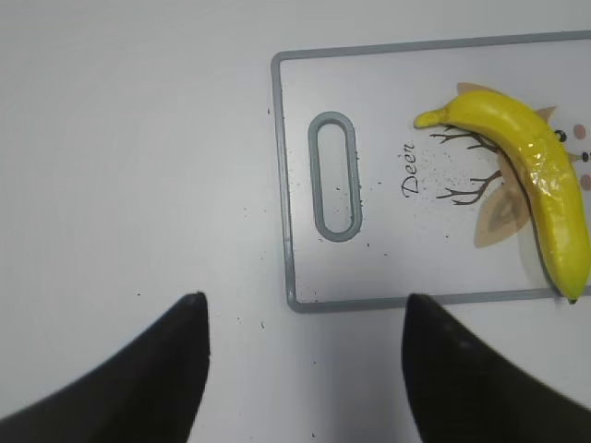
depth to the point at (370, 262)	0.38 m
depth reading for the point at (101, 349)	0.38 m
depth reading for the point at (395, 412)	0.38 m
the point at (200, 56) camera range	0.40 m
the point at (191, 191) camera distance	0.39 m
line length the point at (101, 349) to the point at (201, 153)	0.18 m
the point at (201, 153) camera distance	0.39 m
